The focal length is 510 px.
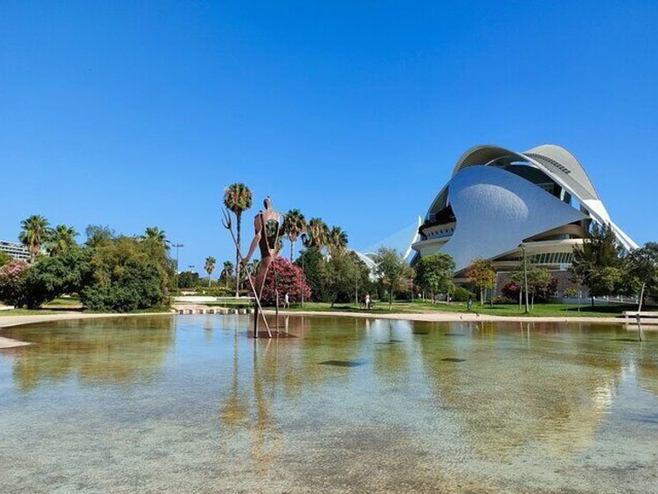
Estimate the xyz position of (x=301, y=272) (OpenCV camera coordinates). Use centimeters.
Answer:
(-254, 231, 4616)

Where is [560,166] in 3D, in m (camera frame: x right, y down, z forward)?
(33.05, -11.46, 72.35)

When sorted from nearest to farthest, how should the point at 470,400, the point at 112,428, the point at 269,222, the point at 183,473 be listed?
the point at 183,473 → the point at 112,428 → the point at 470,400 → the point at 269,222

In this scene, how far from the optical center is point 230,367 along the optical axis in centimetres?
1062

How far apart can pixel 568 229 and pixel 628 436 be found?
225ft

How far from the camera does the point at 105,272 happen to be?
38452 millimetres

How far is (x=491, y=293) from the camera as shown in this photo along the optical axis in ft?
191

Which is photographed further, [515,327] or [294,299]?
[294,299]

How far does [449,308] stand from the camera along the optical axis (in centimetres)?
4631

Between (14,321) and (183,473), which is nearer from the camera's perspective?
(183,473)

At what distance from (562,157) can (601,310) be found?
38.4 metres

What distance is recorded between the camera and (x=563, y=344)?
16495mm

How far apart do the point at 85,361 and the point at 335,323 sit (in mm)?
17125

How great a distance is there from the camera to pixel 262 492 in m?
3.96

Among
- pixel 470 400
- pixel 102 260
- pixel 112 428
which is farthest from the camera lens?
pixel 102 260

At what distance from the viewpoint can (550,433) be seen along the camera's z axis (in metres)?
5.70

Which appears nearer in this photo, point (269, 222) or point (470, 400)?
point (470, 400)

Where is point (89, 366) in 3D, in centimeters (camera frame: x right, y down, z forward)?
(-498, 249, 1057)

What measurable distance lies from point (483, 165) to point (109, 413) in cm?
7941

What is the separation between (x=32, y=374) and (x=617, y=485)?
9558 mm

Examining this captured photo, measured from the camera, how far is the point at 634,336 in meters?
20.1

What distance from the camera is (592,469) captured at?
4509mm

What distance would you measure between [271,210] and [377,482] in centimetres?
1267
